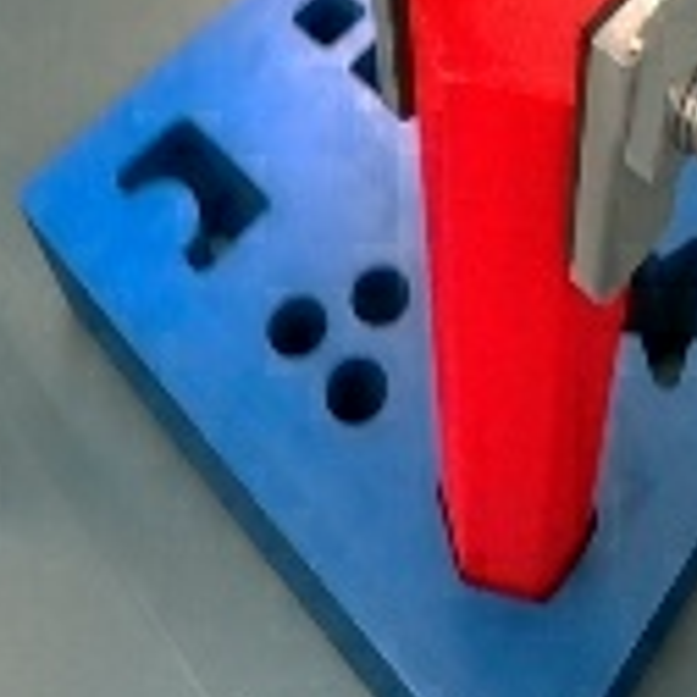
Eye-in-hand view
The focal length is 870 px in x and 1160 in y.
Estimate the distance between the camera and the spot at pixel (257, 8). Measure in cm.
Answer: The depth is 33.8 cm.
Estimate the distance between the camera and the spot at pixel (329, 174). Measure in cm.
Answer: The depth is 29.6 cm.
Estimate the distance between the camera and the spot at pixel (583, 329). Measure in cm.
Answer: The depth is 15.4 cm.
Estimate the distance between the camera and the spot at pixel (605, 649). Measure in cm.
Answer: The depth is 21.3 cm.
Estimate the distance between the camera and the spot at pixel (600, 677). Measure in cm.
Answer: The depth is 21.1 cm.
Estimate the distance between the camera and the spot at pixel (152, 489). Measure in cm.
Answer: The depth is 30.9 cm.
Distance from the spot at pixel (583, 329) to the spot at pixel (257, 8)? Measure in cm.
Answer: 22.1 cm or so.
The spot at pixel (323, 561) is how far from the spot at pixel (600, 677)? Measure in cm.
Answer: Approximately 7.6 cm.
